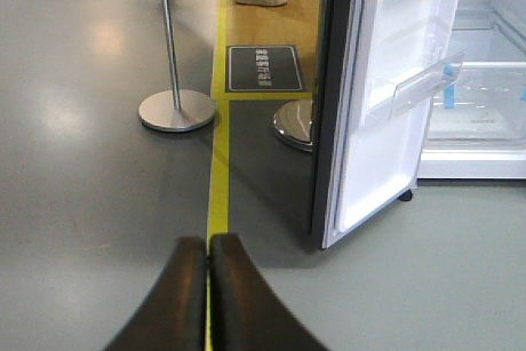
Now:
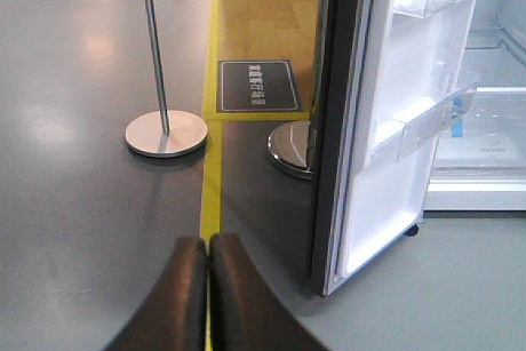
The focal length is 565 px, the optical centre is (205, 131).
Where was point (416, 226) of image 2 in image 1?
[410, 192]
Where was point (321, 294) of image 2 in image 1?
[321, 247]
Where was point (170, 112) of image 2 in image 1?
[182, 91]
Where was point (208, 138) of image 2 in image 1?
[217, 115]
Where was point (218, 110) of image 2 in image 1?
[227, 90]
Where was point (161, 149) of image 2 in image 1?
[173, 124]
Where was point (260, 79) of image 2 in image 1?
[266, 62]
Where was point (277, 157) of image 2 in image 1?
[282, 132]
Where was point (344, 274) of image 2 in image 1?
[342, 229]
